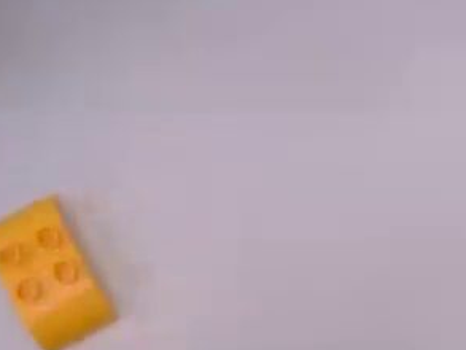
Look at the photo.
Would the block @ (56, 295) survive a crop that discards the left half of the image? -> No
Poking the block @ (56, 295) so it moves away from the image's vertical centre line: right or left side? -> Right
